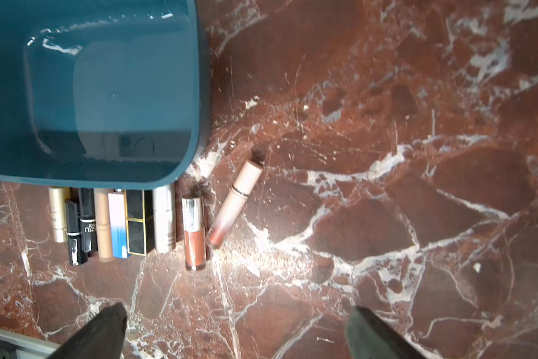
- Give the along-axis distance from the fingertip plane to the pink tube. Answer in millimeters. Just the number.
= 138
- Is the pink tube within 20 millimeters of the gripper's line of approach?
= No
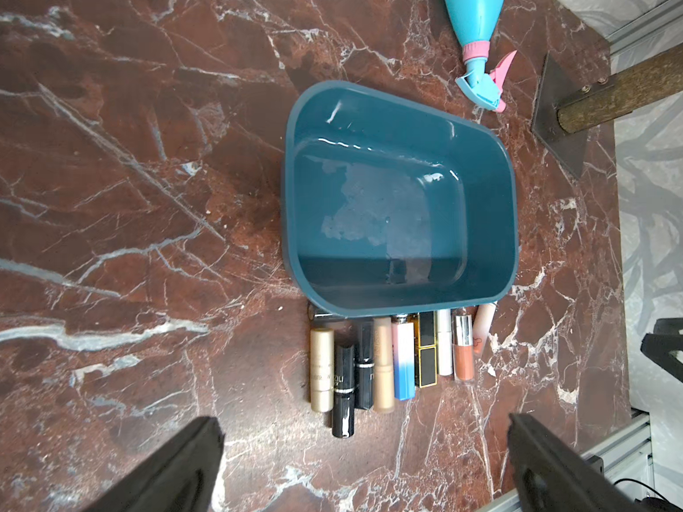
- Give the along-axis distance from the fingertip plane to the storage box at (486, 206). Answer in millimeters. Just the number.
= 277
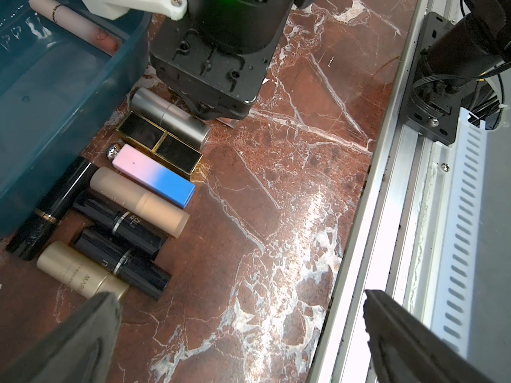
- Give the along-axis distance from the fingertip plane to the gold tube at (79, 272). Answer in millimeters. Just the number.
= 66
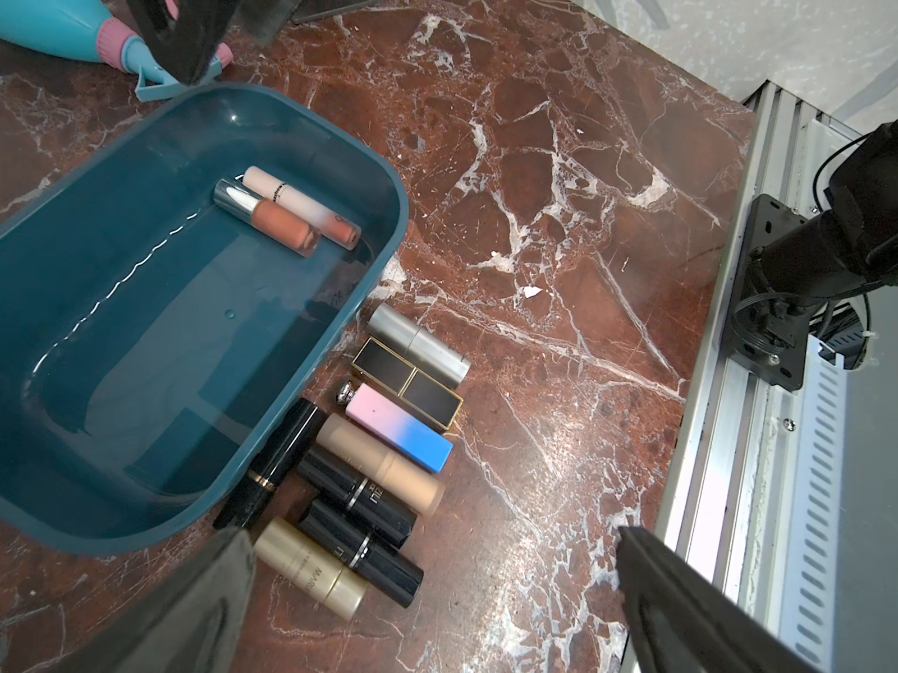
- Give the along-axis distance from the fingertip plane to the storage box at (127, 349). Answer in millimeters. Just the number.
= 146
